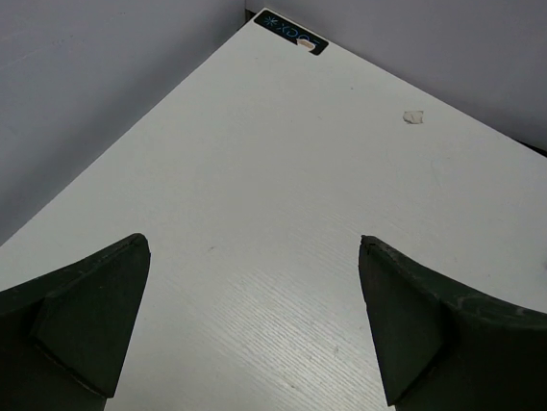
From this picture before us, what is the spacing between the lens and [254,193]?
41.5 centimetres

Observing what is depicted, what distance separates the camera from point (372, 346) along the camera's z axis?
1.167 ft

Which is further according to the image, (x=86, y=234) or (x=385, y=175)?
(x=385, y=175)

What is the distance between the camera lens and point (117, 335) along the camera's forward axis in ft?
0.386

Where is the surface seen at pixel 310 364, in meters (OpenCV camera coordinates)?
(0.034, 0.143, 0.343)

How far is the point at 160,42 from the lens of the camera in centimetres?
46.1

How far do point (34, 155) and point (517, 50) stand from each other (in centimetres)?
54.8

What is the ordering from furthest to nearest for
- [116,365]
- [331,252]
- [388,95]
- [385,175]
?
[388,95] > [385,175] > [331,252] > [116,365]

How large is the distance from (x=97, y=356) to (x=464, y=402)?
91mm

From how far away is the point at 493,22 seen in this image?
1.388 feet

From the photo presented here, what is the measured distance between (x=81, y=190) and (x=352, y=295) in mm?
303

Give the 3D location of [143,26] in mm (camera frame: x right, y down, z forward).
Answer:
(-148, -204, 422)

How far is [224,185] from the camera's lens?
416 mm

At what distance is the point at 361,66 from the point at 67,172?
40.3 cm

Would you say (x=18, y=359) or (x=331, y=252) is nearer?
(x=18, y=359)

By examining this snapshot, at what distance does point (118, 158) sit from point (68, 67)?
0.338 ft

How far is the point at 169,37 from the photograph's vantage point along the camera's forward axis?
469 millimetres

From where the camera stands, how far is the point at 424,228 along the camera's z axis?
0.417 m

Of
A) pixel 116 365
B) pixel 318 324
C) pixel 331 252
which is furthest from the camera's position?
pixel 331 252

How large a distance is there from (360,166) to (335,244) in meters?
0.104

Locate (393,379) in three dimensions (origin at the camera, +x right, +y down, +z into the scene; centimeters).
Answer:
(3.5, 5.0, 10.9)

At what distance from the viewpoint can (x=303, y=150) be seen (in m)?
0.447
